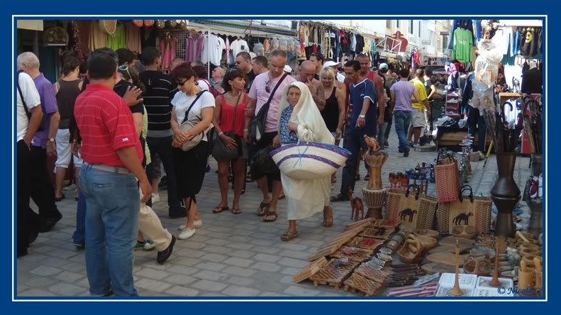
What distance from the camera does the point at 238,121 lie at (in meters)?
6.57

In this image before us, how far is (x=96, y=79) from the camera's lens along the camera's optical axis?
3653 mm

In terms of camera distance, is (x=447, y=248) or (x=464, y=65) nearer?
(x=447, y=248)

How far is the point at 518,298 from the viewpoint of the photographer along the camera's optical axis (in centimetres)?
346

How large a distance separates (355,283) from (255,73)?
476cm

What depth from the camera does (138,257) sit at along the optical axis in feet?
16.9

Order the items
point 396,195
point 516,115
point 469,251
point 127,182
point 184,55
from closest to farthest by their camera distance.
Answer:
point 127,182 → point 469,251 → point 396,195 → point 516,115 → point 184,55

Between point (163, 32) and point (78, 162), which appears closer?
point (78, 162)

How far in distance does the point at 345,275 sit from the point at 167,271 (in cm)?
145

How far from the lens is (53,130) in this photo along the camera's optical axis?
18.1 feet

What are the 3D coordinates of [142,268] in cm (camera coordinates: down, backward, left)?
(91, -484, 113)

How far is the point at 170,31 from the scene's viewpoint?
33.6 feet

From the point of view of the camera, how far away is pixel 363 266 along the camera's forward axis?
15.3 ft

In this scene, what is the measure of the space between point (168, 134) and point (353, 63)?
9.04 ft

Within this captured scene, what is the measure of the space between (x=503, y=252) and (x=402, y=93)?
265 inches

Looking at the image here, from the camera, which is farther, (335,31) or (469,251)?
(335,31)

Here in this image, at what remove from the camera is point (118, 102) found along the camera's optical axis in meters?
3.59

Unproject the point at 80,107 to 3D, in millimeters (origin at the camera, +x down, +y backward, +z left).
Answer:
(-309, -3635, 1238)

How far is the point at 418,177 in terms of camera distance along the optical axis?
21.5 feet

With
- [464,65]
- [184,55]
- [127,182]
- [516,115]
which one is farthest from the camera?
[464,65]

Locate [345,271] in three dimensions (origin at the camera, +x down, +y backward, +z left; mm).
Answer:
(878, -4536, -504)

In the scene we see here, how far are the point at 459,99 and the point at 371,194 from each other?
26.0ft

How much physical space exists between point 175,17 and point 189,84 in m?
2.37
